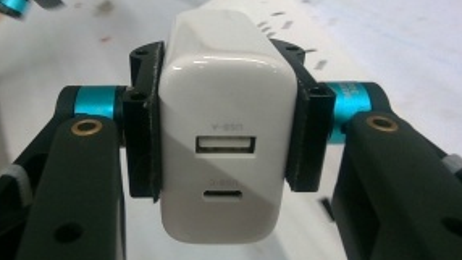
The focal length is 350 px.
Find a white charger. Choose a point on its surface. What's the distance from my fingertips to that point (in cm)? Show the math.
Where the fingertips would meet: at (213, 108), depth ~ 11.2 cm
White charger: at (226, 92), depth ~ 8.2 cm
Ahead = object depth - fingertip depth = 8.2 - 11.2 = -3.0 cm
Right of the fingertips ~ 0.1 cm
Down from the fingertips ~ -0.6 cm
Straight-line distance = sqrt(ahead**2 + right**2 + down**2) = sqrt((-3.0)**2 + 0.1**2 + (-0.6)**2) = 3.1 cm
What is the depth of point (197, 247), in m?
0.22
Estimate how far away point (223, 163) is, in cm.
8.9
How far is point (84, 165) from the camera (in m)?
0.06
